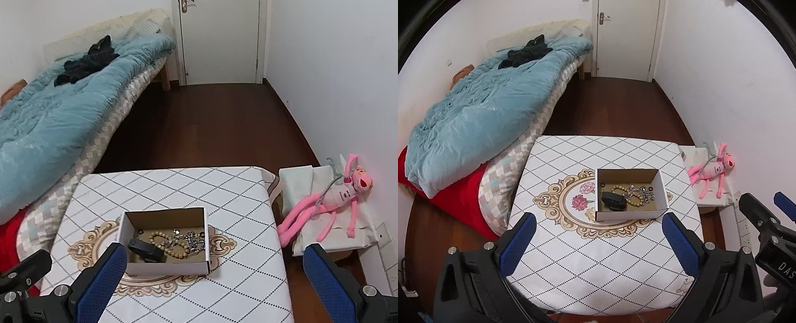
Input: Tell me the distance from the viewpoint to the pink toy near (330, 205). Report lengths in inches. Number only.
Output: 28.1
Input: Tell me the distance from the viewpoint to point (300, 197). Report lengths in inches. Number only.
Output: 30.8
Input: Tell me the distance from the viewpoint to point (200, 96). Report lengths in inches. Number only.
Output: 80.5
